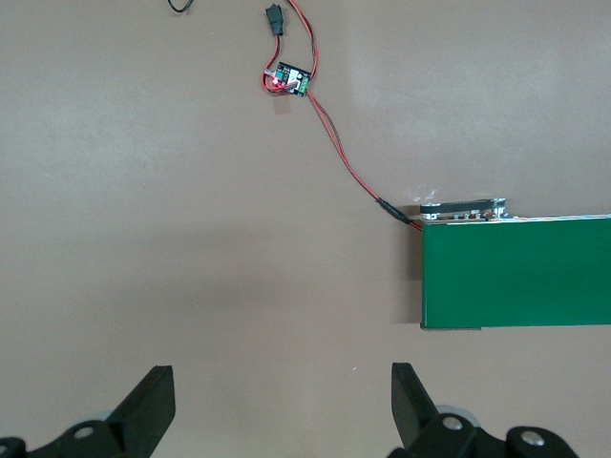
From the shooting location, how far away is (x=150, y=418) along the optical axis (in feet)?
0.419

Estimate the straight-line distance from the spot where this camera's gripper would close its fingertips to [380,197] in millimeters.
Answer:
427

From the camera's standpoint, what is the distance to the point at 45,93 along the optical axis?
565 mm

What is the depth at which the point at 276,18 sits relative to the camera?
511 mm

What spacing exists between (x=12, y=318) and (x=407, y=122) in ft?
2.416

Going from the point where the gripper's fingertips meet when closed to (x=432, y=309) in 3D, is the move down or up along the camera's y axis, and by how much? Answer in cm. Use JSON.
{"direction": "down", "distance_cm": 4.5}

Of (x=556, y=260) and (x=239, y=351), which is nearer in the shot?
(x=556, y=260)

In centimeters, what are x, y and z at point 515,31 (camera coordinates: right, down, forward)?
(28.4, -27.7, 50.5)

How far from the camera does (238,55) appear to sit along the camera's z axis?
0.536 m

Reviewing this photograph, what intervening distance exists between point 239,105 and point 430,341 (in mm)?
474

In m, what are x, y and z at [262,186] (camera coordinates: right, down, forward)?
(-0.071, -0.072, 0.569)

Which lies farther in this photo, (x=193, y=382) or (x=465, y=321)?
(x=193, y=382)

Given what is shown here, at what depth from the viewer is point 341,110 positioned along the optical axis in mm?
540

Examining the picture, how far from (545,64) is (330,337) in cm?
51.0

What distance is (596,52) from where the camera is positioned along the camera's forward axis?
0.503 m

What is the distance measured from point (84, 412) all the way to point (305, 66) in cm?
70.9

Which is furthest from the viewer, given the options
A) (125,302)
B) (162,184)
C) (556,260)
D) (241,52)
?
(125,302)

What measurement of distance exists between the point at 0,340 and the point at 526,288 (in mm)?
863

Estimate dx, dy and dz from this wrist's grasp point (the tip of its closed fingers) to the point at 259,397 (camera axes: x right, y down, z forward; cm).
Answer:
(-7.5, 22.2, 47.2)

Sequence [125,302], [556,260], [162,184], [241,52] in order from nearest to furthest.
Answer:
[556,260], [241,52], [162,184], [125,302]

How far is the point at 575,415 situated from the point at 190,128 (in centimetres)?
77.0

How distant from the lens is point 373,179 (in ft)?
1.823

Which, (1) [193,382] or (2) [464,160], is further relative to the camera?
(1) [193,382]

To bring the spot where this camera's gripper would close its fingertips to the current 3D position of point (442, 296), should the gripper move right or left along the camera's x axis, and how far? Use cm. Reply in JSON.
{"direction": "right", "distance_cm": 19.6}

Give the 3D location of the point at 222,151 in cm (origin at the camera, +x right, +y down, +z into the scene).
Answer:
(-13.0, -12.5, 56.3)

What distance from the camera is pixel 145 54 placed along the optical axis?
54.4cm

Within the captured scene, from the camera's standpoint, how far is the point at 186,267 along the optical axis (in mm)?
602
